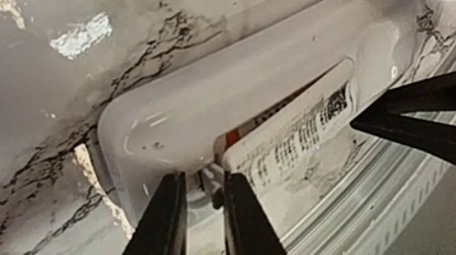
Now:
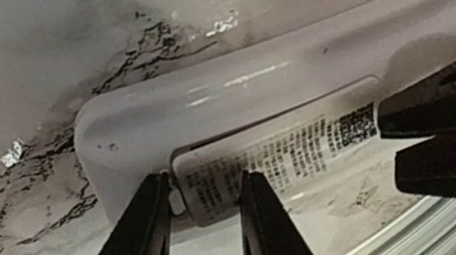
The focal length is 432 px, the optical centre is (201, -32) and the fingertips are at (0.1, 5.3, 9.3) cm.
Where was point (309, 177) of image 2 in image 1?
[307, 152]
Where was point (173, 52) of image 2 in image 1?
[186, 42]
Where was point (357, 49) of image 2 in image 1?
[336, 36]
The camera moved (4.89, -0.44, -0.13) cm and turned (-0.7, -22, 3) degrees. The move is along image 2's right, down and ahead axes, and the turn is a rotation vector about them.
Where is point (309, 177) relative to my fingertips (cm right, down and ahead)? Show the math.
Match in image 1: (307, 152)
Lens distortion: significant, but it mostly cancels in the depth
Without the rotation = (307, 152) rotated by (0.7, 22, -3) degrees = (523, 170)
Disparity in x = 523 − 309 = 214 px
Pixels from centre = 523 − 201 = 322 px
Depth = (focal length × move right − pixels from centre × move ahead) / disparity = (432 × 4.89 − 322 × (-0.13)) / 214 = (2112.48 − (-41.86)) / 214 = 2154.34 / 214 = 10.1 cm
Right of the camera ≈ 2.8 cm
Down from the camera ≈ 5.5 cm
Offset = (right, down, depth) − fingertips = (2.8, 5.5, 10.1) − (0.1, 5.3, 9.3) = (2.7, 0.2, 0.8) cm
Between the fingers? maybe
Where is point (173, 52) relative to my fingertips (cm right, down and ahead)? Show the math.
Match in image 1: (186, 42)
Lens distortion: small
Without the rotation = (186, 42) rotated by (0.7, 22, -3) degrees = (362, 37)
Disparity in x = 362 − 173 = 189 px
Pixels from centre = 362 − 201 = 161 px
Depth = (focal length × move right − pixels from centre × move ahead) / disparity = (432 × 4.89 − 161 × (-0.13)) / 189 = (2112.48 − (-20.93)) / 189 = 2133.41 / 189 = 11.3 cm
Right of the camera = (x − centre x) × depth / focal length = (173 − 201) × 11.3 / 432 = -0.7 cm
Down from the camera = (y − centre y) × depth / focal length = (52 − (-32)) × 11.3 / 432 = 2.2 cm
Offset = (right, down, depth) − fingertips = (-0.7, 2.2, 11.3) − (0.1, 5.3, 9.3) = (-0.8, -3.1, 2.0) cm
Between the fingers? no
